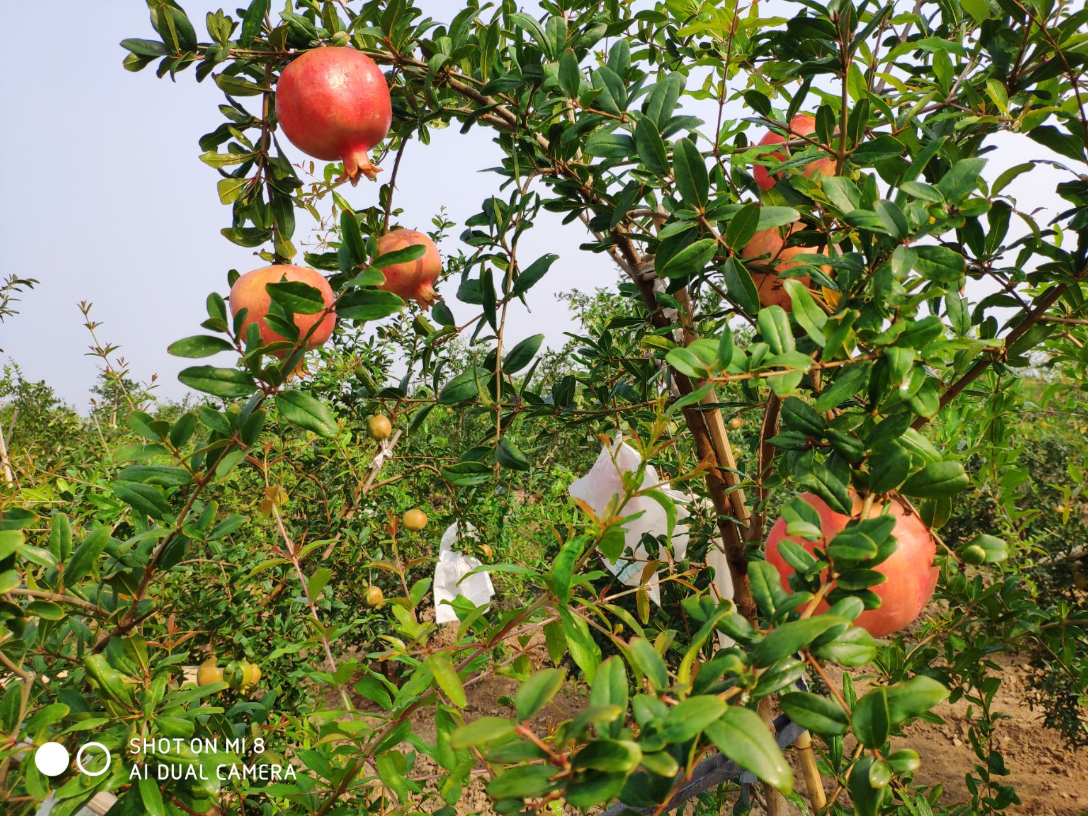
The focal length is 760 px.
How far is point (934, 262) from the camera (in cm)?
61.3
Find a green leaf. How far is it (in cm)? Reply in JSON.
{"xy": [751, 747], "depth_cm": 41.6}
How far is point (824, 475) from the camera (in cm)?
59.0
